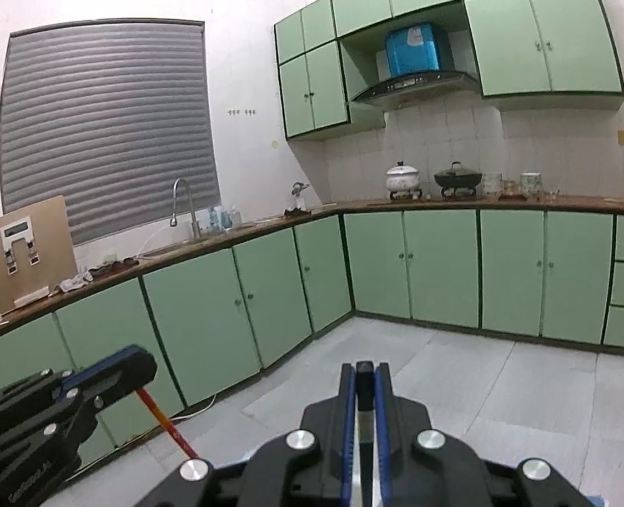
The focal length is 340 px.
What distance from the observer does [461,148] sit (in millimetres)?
2083

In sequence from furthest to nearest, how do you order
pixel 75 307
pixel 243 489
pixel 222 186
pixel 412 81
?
pixel 222 186 > pixel 412 81 > pixel 75 307 > pixel 243 489

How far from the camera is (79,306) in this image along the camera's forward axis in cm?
116.1

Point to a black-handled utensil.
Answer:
[365,461]

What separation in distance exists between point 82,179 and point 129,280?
78.9cm

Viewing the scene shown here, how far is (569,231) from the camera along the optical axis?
1.280m

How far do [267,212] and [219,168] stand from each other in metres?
0.502

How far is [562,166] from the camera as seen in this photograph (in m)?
1.626

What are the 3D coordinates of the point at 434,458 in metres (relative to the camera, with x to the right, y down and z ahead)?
(0.028, 0.049, 0.067)

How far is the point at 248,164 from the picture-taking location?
2.392 m

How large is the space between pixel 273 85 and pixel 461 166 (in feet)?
5.218

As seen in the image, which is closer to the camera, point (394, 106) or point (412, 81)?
point (412, 81)

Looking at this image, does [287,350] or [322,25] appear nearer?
[287,350]

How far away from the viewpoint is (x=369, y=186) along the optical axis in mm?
2691

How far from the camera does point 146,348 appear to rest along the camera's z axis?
137.3 centimetres

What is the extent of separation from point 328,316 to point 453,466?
7.169 feet

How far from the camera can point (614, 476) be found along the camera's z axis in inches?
23.19

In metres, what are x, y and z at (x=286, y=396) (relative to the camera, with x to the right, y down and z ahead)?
(-0.143, 0.699, 1.577)
